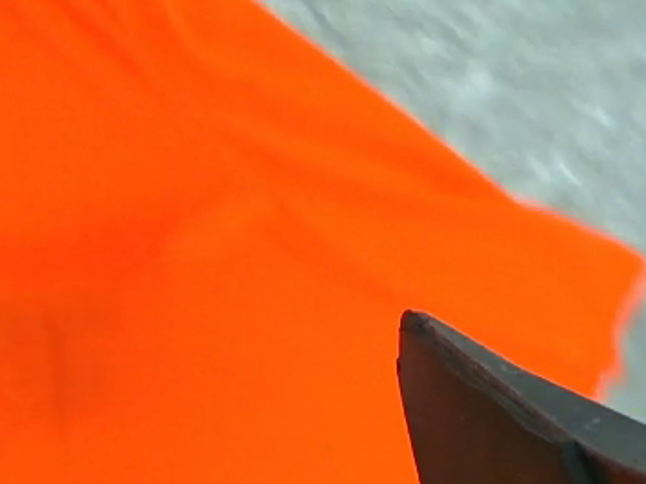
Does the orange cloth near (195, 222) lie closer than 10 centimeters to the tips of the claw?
Nope
